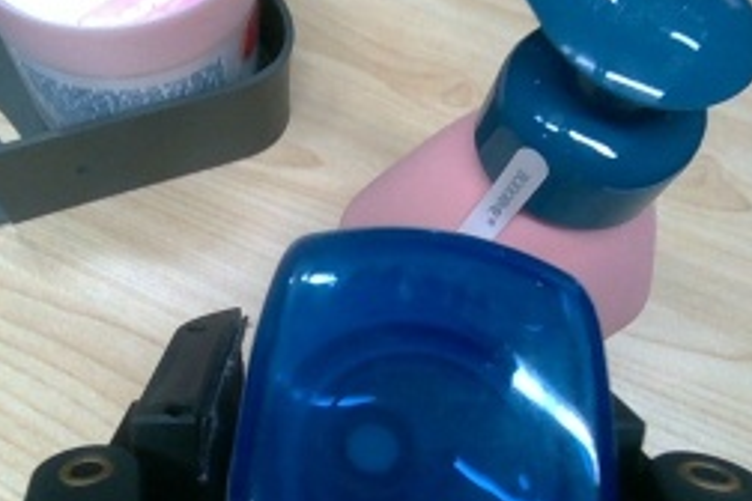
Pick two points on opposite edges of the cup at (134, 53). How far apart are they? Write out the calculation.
True size ≈ 8.2 cm
Edge pixels: (10, 53), (255, 53)
Apparent size = 255 − 10 = 245 px
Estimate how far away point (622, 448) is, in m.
0.079
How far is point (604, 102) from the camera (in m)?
0.108
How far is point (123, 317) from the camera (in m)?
0.234
